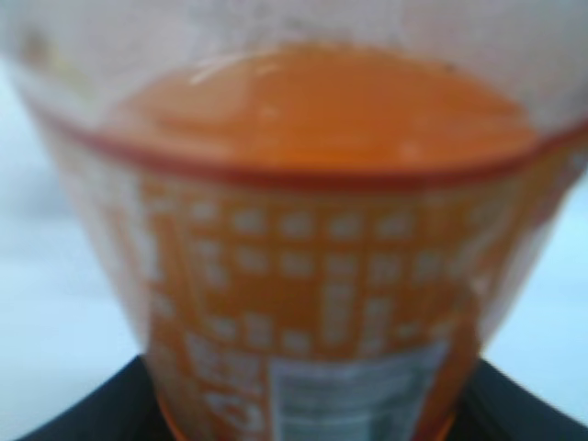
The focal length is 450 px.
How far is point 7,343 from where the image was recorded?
0.609 ft

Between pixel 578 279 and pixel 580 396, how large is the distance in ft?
0.18

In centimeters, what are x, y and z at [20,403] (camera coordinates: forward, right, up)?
(16.7, -10.0, -7.3)

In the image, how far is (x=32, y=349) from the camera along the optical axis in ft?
0.60

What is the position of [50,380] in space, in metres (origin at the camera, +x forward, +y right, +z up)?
(0.173, -0.092, -0.066)

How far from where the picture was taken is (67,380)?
17.2 centimetres

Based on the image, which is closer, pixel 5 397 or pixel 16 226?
pixel 5 397

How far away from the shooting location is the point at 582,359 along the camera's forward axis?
0.17 metres

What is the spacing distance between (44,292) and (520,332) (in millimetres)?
203

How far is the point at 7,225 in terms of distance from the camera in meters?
0.23

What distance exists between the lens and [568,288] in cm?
19.7

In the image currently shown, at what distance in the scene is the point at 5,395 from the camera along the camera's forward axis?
0.556 feet

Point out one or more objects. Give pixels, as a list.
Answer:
- bottle (302, 256)

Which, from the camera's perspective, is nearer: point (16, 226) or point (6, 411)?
point (6, 411)

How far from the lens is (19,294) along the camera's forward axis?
0.669 ft

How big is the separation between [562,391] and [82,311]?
0.628 ft

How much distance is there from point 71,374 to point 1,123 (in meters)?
0.16
